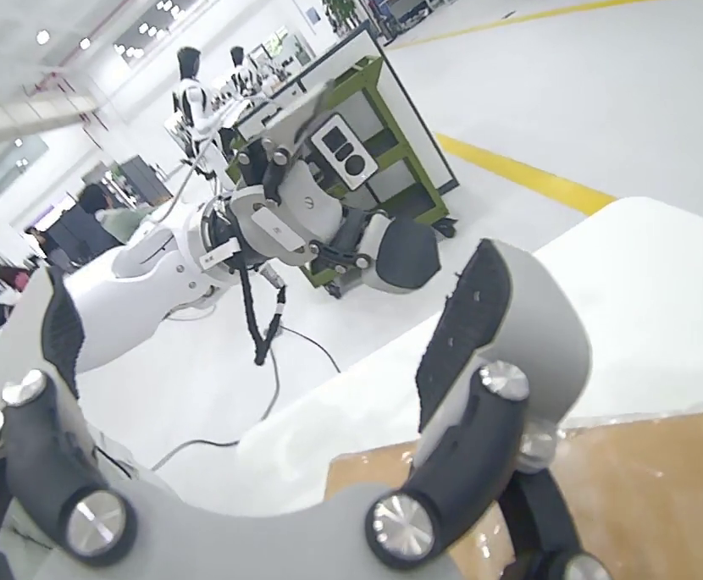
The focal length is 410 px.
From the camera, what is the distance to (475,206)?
1.753 metres

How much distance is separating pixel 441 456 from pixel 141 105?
6.658 meters

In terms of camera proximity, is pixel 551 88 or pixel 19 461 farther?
pixel 551 88

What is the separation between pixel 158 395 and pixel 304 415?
1.858 meters

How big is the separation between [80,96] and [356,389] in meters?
7.205

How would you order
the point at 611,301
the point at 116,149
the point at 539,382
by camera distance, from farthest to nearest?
the point at 116,149
the point at 611,301
the point at 539,382

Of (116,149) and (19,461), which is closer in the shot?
(19,461)

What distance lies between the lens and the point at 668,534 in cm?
15.8

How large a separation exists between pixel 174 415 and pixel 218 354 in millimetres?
364

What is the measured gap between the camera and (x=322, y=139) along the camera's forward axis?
0.335 metres

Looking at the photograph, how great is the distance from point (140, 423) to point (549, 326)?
7.502 feet

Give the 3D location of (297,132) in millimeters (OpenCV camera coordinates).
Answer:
(-31, -90, 224)

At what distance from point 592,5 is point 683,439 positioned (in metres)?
3.288

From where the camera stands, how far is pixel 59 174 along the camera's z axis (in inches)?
201.23

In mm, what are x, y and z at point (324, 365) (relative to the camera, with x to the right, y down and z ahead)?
(-112, 284, 1573)

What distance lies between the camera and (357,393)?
517mm

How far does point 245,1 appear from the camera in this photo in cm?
537.2

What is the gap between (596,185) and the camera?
1.445m

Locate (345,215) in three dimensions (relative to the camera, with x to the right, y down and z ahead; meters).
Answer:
(-0.006, -0.055, 0.300)

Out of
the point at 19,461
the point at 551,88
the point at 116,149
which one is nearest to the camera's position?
the point at 19,461

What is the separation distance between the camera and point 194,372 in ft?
6.740

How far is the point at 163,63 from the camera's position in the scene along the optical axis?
517.2 centimetres
